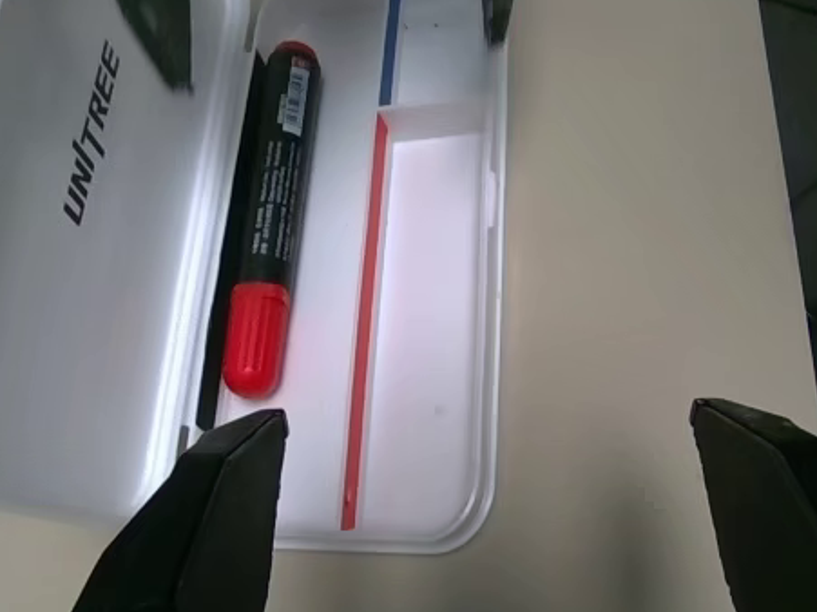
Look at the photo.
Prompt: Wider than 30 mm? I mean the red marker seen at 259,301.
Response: No.

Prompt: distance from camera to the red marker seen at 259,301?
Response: 8.4 in.

